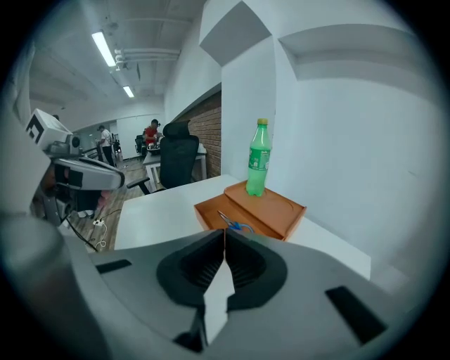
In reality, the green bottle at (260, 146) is 5.4 centimetres wide.
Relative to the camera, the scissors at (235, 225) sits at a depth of 29.8 centimetres.
